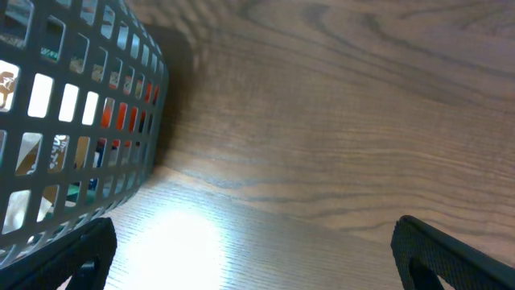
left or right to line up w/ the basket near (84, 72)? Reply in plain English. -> Relative to the gripper, the basket near (84, 72) is on the left.
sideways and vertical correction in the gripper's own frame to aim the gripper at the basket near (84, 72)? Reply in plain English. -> The sideways and vertical offset from the gripper's axis to the basket near (84, 72) is 12.5 centimetres left and 4.0 centimetres up.
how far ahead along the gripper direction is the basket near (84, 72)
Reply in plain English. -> The approach-axis offset between the TCP and the basket near (84, 72) is 12.1 centimetres.
